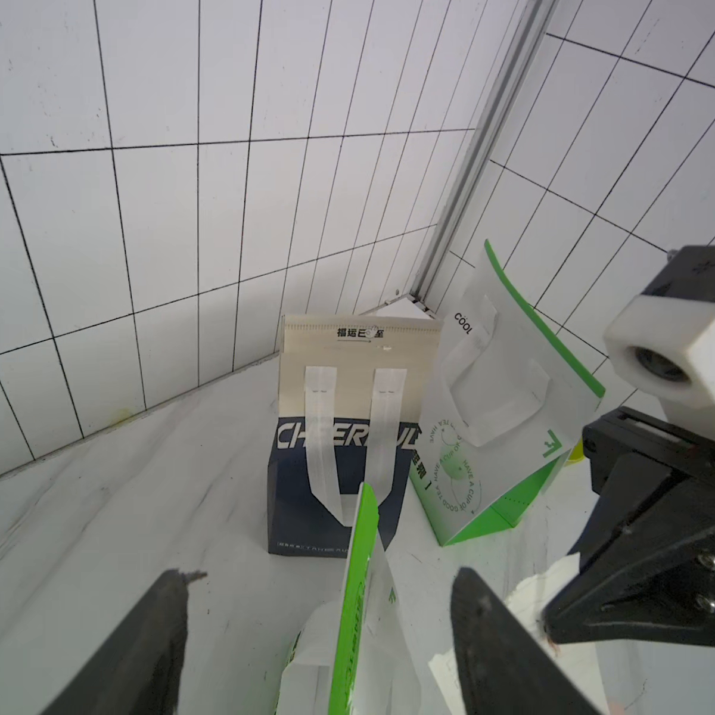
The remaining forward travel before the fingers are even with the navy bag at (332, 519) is 205 mm.
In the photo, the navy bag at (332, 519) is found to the right of the gripper.
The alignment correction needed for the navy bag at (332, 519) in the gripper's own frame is 21 mm right and 202 mm down.
